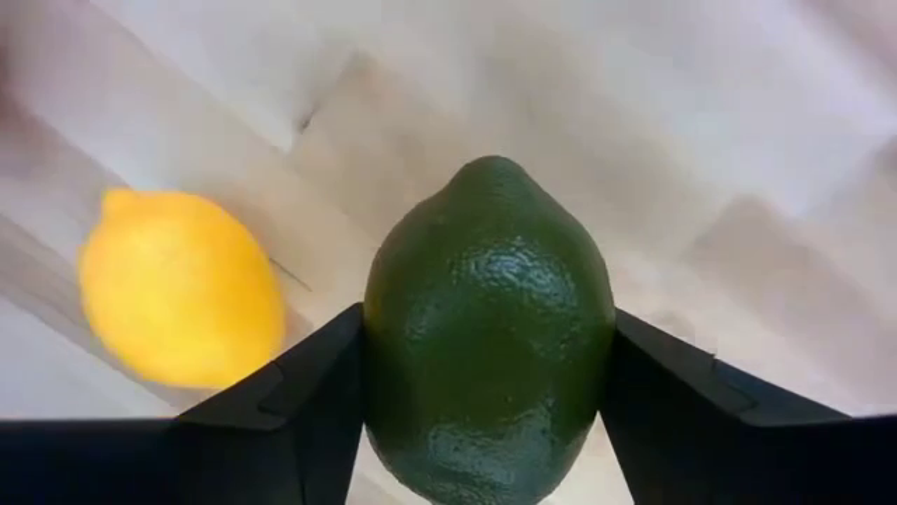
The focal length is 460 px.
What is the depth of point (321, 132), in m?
0.152
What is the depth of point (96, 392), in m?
0.195
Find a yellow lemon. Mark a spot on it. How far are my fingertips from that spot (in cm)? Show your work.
Where the fingertips would meet: at (490, 327), depth ≈ 10.9 cm
Yellow lemon: at (182, 300), depth ≈ 12.5 cm
Forward = object depth - fingertip depth = 12.5 - 10.9 = 1.6 cm
Right of the fingertips ≈ -8.3 cm
Down from the fingertips ≈ -0.4 cm
Straight-line distance = sqrt(forward^2 + right^2 + down^2) = sqrt(1.6^2 + (-8.3)^2 + (-0.4)^2) = 8.5 cm
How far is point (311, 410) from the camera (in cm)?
6.5
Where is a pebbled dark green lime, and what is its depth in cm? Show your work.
Location: (491, 300)
Edges: (366, 331), (613, 331)
Size in the image = 613 - 366 = 247 px
Real size ≈ 4.8 cm
Distance from the camera = focal length * real size / size in the image = 460 * 4.8 / 247 = 8.9 cm
